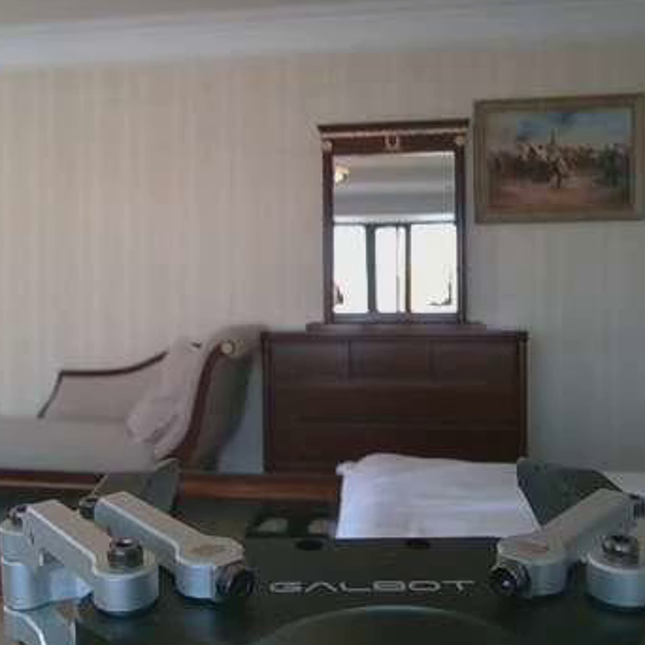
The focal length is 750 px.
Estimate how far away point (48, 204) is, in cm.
393.6
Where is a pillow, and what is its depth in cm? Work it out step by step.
Location: (157, 412)
Edge pixels: (139, 442), (198, 347)
Span in pixels = √((198 - 139)² + (442 - 347)²) = 112 px
True span ≈ 51.4 cm
Distance from the camera = focal length · true span / span in pixels = 750 · 51.4 / 112 = 344.2 cm
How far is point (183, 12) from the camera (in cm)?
372.3
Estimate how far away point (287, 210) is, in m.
3.760
